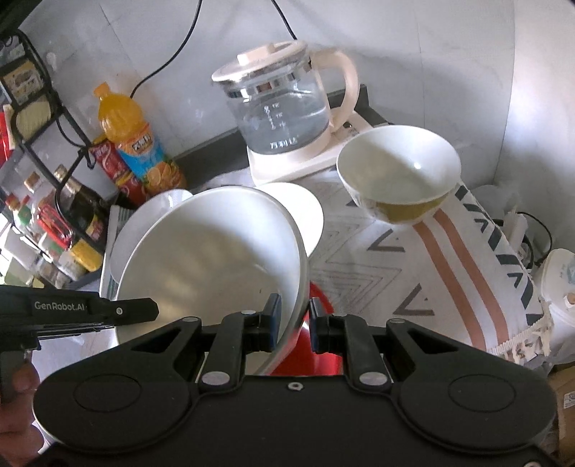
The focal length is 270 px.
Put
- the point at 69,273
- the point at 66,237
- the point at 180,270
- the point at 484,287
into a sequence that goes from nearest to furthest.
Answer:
the point at 180,270
the point at 484,287
the point at 66,237
the point at 69,273

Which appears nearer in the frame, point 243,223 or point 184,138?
point 243,223

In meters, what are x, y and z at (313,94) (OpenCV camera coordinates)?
(0.027, -0.203, 0.342)

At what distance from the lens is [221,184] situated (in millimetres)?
462

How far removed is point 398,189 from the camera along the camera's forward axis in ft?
1.134

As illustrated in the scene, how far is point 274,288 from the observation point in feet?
0.593

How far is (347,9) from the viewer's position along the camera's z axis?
1.182ft

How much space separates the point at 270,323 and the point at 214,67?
1.580 feet

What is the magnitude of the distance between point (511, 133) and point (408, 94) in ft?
1.564

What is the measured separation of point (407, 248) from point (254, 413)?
282 mm

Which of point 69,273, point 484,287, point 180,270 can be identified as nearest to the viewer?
point 180,270

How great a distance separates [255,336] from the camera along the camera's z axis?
0.297 feet

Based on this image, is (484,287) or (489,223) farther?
(489,223)

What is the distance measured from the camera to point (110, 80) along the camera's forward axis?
348mm

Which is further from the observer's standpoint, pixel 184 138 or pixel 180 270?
pixel 184 138

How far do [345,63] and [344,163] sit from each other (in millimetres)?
161

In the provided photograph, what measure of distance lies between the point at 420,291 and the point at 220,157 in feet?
1.455

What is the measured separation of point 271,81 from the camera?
0.303 m

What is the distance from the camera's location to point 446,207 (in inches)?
11.91

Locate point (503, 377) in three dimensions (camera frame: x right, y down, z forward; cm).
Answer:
(5.3, 3.5, 4.5)

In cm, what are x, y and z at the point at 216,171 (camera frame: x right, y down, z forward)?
(-15.3, -12.8, 49.6)

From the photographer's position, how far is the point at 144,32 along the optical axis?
1.008 ft

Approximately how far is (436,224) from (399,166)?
104 millimetres
